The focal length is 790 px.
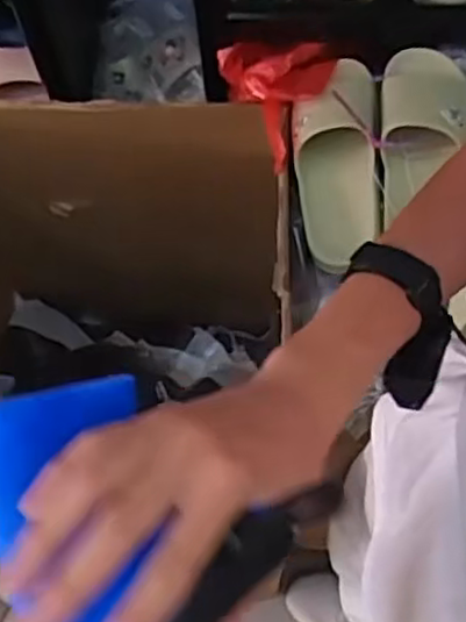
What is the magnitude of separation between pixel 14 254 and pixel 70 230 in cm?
16.6

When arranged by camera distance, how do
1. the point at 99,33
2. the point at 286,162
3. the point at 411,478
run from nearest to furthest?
1. the point at 411,478
2. the point at 286,162
3. the point at 99,33

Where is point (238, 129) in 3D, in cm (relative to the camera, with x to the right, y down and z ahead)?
(0.8, -21.7, 93.3)

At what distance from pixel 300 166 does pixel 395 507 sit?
0.385m

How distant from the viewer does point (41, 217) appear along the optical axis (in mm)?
1227

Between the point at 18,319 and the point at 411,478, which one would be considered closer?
the point at 411,478

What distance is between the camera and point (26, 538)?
35.7cm

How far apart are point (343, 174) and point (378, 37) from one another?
6.79 inches

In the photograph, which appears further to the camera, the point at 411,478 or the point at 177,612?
the point at 411,478

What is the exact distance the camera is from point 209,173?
105.1 centimetres

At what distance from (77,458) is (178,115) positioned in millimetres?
622

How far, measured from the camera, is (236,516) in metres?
0.364

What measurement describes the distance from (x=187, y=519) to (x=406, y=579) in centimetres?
25.6

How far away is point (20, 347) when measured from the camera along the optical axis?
1.360m

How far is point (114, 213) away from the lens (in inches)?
46.93

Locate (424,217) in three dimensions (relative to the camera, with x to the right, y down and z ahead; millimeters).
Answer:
(126, -61, 507)

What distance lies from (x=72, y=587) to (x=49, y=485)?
4.5 centimetres

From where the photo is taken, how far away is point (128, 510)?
1.170ft

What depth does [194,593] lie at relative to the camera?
0.353 m

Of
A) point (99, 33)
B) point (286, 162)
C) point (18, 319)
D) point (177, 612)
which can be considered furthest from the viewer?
point (18, 319)

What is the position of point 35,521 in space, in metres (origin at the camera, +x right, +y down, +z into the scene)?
(-0.084, 0.090, 0.359)

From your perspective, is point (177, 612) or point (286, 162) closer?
point (177, 612)

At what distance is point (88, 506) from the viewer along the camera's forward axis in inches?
14.07
